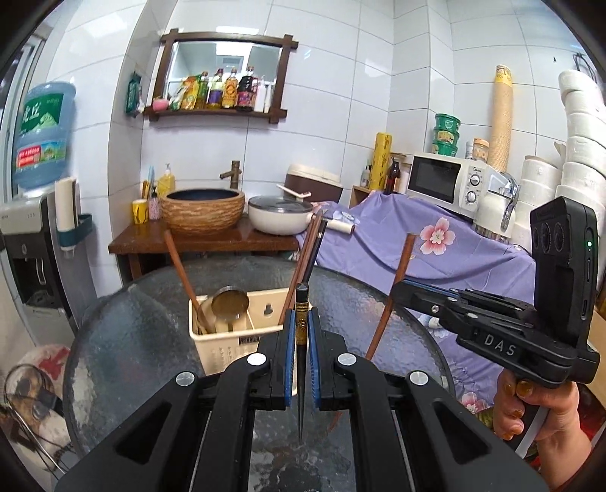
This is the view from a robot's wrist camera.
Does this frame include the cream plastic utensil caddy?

Yep.

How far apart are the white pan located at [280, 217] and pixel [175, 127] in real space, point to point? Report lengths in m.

Approximately 0.790 m.

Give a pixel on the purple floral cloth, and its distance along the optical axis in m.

[435, 249], 0.812 m

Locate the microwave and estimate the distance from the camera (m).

[447, 181], 0.868 m

